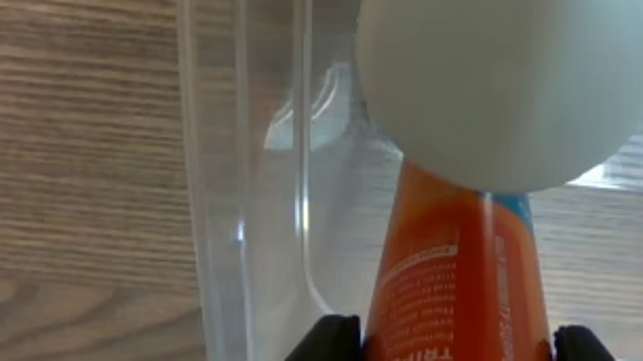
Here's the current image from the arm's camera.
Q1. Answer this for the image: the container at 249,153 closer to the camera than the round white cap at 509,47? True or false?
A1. False

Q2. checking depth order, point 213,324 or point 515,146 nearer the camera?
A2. Point 515,146, it seems.

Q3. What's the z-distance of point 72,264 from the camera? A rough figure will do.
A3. Close to 9 inches.

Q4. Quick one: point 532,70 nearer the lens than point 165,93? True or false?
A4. True

